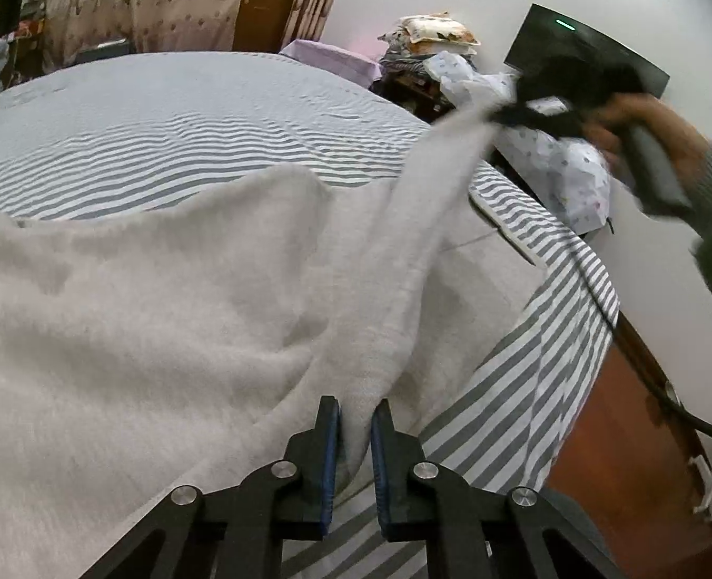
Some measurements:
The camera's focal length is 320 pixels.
### Figure out whether the spot at (91, 202) or the spot at (427, 509) is nearer the camera.
The spot at (427, 509)

### Give me the range from the camera to the spot at (327, 333).
165 mm

### Distance of the spot at (452, 91) relative to the spot at (559, 520)?
1764 mm

### What's the as-the-crow-flies distance from the spot at (427, 509) to the spot at (126, 137)?
420 mm

### I need to know: is the spot at (485, 216) nearer the camera than the spot at (126, 137) is?
No

### From the camera, how far is the spot at (559, 520)?
47 mm

### Distance of the spot at (485, 216) relative to the spot at (327, 333)?
303 mm

